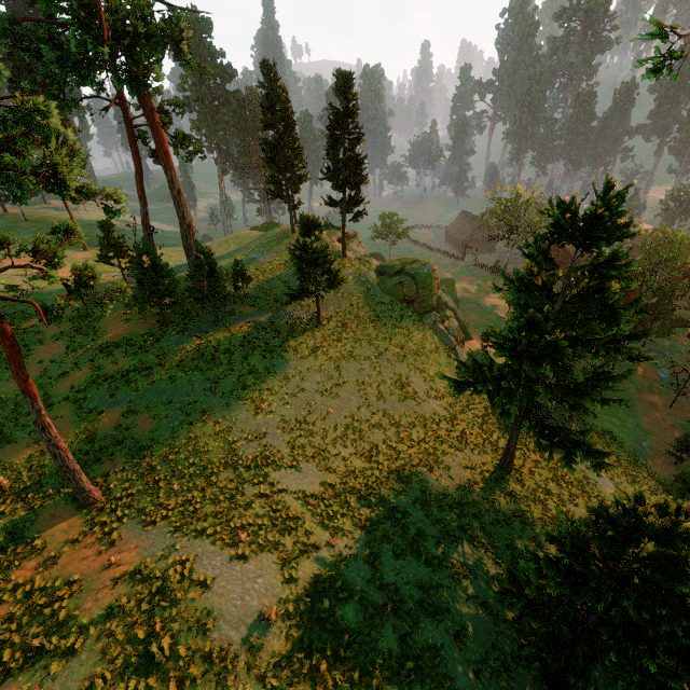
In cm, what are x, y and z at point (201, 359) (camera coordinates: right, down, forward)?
(-958, 97, 2295)

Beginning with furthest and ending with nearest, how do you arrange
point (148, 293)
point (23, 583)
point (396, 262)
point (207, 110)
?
point (207, 110) > point (396, 262) > point (148, 293) > point (23, 583)

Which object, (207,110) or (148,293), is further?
(207,110)

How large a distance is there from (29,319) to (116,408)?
1570cm

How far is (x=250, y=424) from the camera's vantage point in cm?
2012

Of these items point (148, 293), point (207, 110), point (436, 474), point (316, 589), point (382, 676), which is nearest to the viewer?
point (382, 676)

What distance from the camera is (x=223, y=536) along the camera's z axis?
13.0 metres

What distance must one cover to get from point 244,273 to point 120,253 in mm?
12759

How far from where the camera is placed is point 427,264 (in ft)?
111

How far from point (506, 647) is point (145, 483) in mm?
16482

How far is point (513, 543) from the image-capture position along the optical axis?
17.0 m

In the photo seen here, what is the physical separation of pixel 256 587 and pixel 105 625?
4141 mm

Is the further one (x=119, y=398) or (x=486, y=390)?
(x=119, y=398)

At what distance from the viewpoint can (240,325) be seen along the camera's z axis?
87.2 feet

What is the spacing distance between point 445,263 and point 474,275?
827 cm

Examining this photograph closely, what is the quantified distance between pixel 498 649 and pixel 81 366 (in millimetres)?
26537

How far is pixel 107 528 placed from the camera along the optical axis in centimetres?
1452

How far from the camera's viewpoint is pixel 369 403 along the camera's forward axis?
24.6 m

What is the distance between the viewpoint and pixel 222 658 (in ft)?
30.2

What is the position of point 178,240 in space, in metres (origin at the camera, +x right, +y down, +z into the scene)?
(-35.85, -22.39, 74.25)

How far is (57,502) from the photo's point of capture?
52.6 ft

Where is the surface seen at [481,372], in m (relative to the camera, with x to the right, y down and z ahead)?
(7.41, 1.49, 18.75)

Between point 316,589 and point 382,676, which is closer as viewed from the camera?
point 382,676
